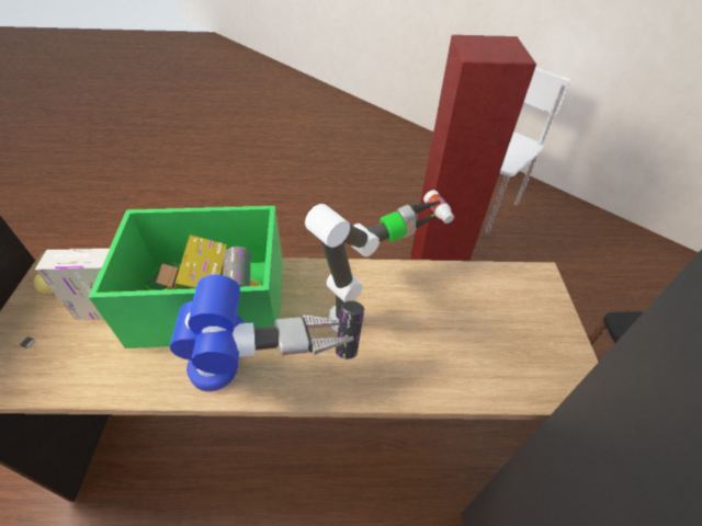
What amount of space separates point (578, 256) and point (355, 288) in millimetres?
2012

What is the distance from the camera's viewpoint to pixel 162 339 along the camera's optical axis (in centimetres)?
108.7

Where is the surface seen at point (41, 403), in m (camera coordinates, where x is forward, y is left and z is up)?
(1.003, 0.737, -0.335)

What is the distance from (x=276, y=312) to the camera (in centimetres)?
112.4

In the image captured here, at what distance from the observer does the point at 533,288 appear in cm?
127.7

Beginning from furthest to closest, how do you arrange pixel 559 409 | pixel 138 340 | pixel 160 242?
pixel 160 242, pixel 138 340, pixel 559 409

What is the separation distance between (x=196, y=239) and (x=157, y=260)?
25.6 centimetres

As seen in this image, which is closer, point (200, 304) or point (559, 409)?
point (200, 304)

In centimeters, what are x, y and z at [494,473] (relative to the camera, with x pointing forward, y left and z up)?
(169.3, -57.5, -84.8)

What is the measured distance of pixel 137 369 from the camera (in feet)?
3.502

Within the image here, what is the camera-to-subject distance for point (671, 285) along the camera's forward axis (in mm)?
587

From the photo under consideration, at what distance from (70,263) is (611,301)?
2.469 m

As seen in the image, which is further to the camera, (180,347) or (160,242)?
(160,242)

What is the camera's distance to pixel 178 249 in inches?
49.28

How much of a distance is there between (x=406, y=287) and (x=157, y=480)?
1.267 metres

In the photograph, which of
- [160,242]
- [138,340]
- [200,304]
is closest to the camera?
[200,304]

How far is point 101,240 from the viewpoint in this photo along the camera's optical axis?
8.299 ft

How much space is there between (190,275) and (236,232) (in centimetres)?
24.1

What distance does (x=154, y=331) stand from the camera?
1059 millimetres

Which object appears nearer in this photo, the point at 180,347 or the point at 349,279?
the point at 180,347

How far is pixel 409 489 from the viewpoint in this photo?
164.8cm

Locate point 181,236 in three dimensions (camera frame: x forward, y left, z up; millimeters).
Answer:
(1214, 488, 77)

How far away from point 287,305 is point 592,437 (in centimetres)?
79.1
